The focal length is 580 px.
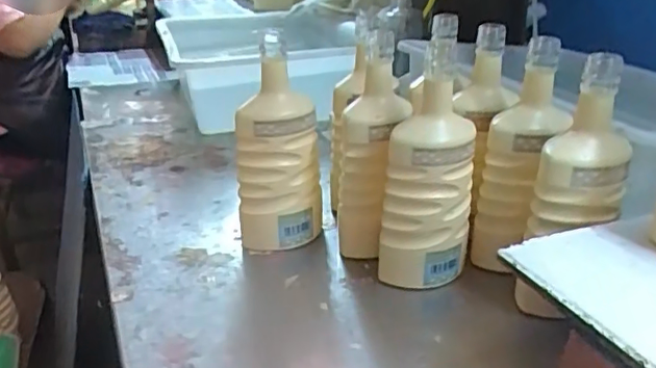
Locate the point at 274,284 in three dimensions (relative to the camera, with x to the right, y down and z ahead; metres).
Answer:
(-0.061, 0.114, 0.661)

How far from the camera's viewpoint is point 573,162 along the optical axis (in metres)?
0.519

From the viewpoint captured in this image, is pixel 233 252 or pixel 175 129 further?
pixel 175 129

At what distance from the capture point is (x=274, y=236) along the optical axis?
70.6 cm

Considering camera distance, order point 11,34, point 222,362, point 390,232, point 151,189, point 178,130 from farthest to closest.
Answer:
point 11,34, point 178,130, point 151,189, point 390,232, point 222,362

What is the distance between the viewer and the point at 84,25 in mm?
1328

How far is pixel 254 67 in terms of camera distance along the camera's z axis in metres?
0.922

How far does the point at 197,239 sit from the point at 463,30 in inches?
19.61

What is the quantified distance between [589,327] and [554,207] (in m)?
0.170

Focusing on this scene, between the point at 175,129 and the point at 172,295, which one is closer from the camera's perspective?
the point at 172,295

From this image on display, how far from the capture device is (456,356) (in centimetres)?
55.7

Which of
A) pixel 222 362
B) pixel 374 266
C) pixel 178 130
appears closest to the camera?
pixel 222 362

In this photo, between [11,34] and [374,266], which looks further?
[11,34]

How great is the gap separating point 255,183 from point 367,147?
137 millimetres

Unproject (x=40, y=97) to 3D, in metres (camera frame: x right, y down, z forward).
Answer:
(-0.647, -0.195, 1.309)

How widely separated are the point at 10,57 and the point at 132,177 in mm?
579

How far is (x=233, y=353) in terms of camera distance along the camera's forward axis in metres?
0.555

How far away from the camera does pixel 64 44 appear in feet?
4.244

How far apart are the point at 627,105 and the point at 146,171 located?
2.154ft

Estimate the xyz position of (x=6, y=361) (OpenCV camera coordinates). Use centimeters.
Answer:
(-49.5, 27.3, 89.7)

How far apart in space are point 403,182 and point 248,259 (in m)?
0.234

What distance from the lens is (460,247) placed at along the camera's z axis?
0.638 m

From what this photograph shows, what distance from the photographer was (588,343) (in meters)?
0.393
